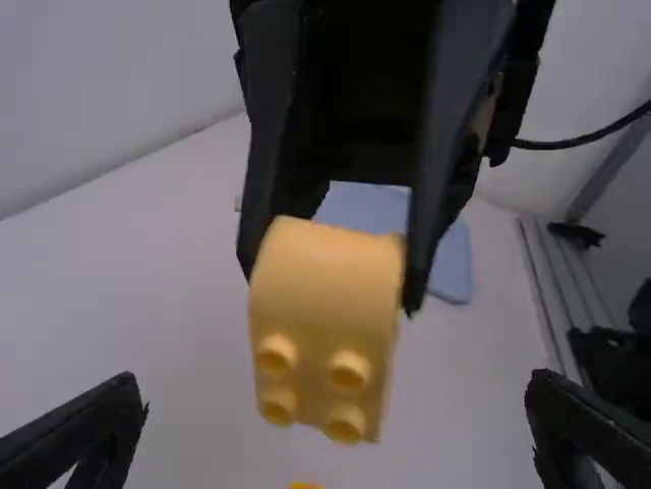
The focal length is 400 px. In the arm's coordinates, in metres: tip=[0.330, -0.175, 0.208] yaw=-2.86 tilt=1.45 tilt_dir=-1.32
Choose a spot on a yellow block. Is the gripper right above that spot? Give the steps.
Yellow block: pixel (323, 307)
Where the gripper would land: (336, 392)
Error right in the image ≈ -0.010 m
Error up in the image ≈ -0.001 m
Image right, in the arm's axes = (cos(yaw), sin(yaw)) = (cos(-2.86), sin(-2.86)) = (-0.961, -0.278)
Image up, in the arm's axes = (-sin(yaw), cos(yaw)) = (0.278, -0.961)
Move = error right × image right + error up × image up = -0.010 × (-0.961, -0.278) + (-0.001) × (0.278, -0.961) = (0.009, 0.004) m
Goal = tip + move = (0.330, -0.175) + (0.009, 0.004) = (0.339, -0.171) m
Distance to move = √(0.009² + 0.004²) = 0.010 m
Lined up (within 0.02 m)? 0.010 < 0.02, so yes
